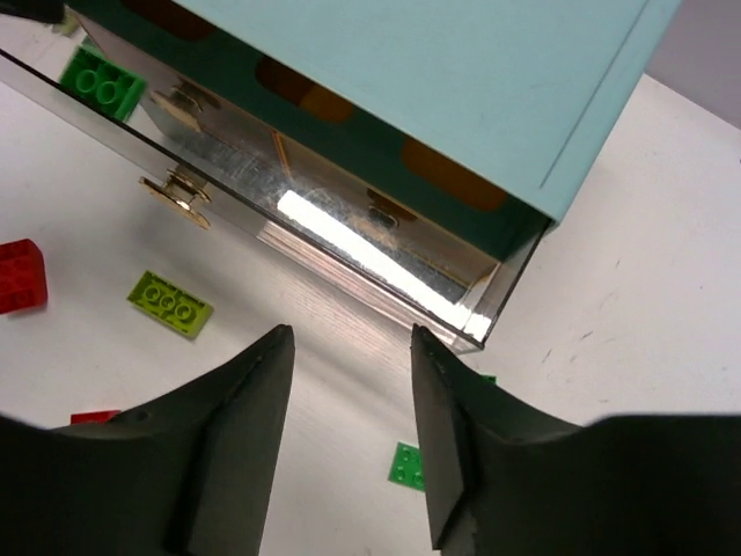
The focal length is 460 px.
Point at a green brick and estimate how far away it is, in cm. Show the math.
Location: (178, 309)
Edge pixels: (135, 285), (203, 323)
Apparent size = sqrt((203 - 135)^2 + (323 - 285)^2) = 78 px
True size ≈ 7.0 cm
Distance from the camera = focal length * true size / apparent size = 460 * 7.0 / 78 = 41.3 cm
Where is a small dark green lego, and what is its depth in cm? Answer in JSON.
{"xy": [104, 86], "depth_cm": 25.4}
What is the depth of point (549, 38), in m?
0.213
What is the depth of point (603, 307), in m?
0.426
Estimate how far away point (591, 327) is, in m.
0.421
